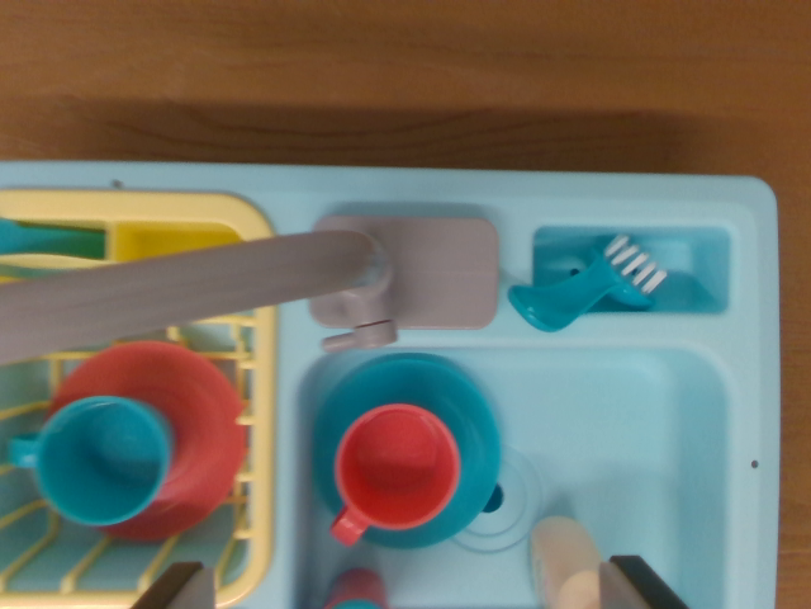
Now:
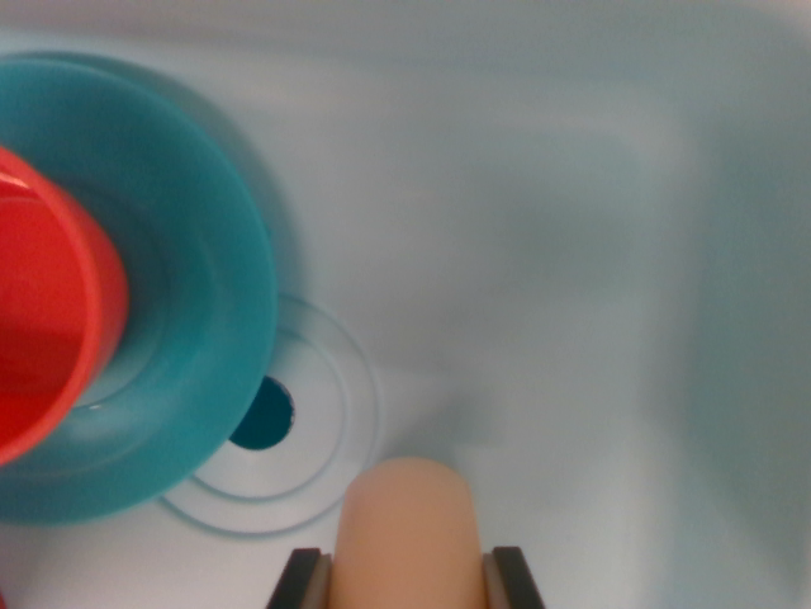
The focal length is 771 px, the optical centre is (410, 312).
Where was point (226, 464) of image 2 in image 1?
[477, 520]
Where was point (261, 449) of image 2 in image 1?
[491, 512]
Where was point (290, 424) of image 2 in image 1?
[502, 501]
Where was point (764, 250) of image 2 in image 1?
[701, 424]
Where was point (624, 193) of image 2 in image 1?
[643, 393]
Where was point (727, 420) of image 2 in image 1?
[693, 493]
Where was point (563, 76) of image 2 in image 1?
[614, 352]
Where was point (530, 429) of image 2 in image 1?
[609, 499]
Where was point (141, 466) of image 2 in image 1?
[447, 522]
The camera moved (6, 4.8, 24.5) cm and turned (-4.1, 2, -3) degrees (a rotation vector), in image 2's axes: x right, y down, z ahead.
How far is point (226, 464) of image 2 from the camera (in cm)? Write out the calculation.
Same point in image 1: (477, 520)
Lens distortion: small
Without the rotation = (477, 520) rotated by (4.1, -2, 3) degrees = (440, 464)
Shift in x = 440 - 226 = 214 px
Pixels from centre = 440 - 410 = 30 px
Depth = (focal length * move right - pixels from centre * move ahead) / shift = (771 * 6 - 30 * 24.5) / 214 = (4626 - 735) / 214 = 3891 / 214 = 18.2 cm
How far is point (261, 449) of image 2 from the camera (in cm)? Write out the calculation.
Same point in image 1: (491, 512)
Lens distortion: small
Without the rotation = (491, 512) rotated by (4.1, -2, 3) degrees = (454, 457)
Shift in x = 454 - 261 = 193 px
Pixels from centre = 454 - 410 = 44 px
Depth = (focal length * move right - pixels from centre * move ahead) / shift = (771 * 6 - 44 * 24.5) / 193 = (4626 - 1078) / 193 = 3548 / 193 = 18.4 cm
